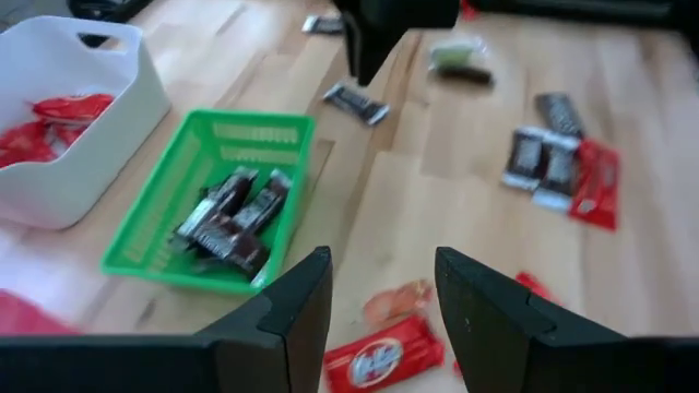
### Would turning the camera to the left make the red sweet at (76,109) drift toward the edge of the frame?
no

### Would at least one of these be false in the camera view: 'the red sweet is right of the gripper', 'the gripper is left of the red sweet'?
yes

